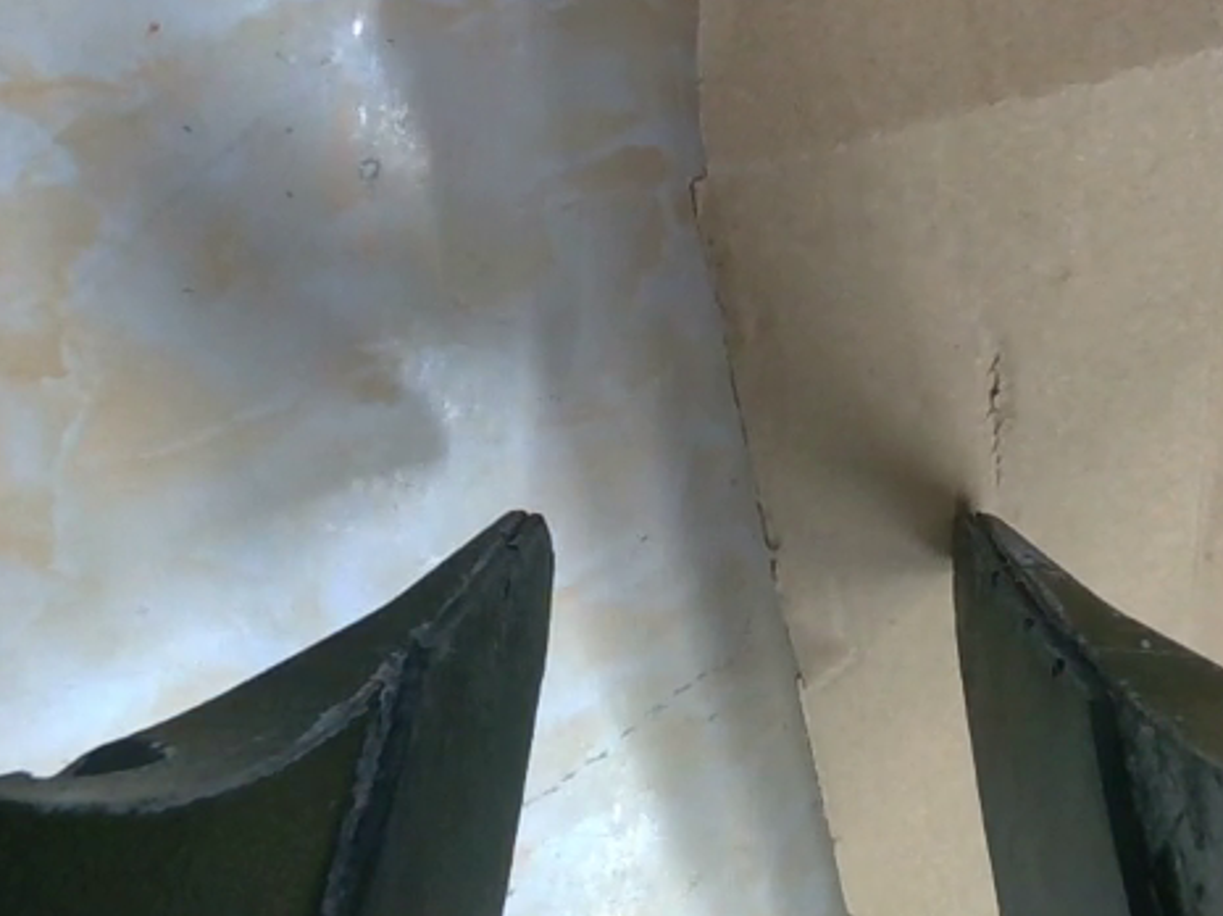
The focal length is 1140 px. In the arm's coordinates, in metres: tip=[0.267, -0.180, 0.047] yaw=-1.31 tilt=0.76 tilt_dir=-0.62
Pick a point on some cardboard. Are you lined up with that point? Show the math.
Cardboard: at (1200, 93)
Spot straight below the gripper: (610, 447)
Error right in the picture ~ 0.072 m
Error up in the picture ~ 0.053 m
Picture right, in the arm's axes = (cos(yaw), sin(yaw)) = (cos(-1.31), sin(-1.31)) = (0.258, -0.966)
Picture up, in the arm's axes = (-sin(yaw), cos(yaw)) = (0.966, 0.258)
Move = error right * picture right + error up * picture up = 0.072 * (0.258, -0.966) + 0.053 * (0.966, 0.258) = (0.070, -0.056) m
New position = tip + move = (0.267, -0.180) + (0.070, -0.056) = (0.337, -0.236) m
Distance to move = sqrt(0.070**2 + (-0.056)**2) = 0.090 m
Lined up (within 0.02 m)? 0.090 >= 0.02, so no
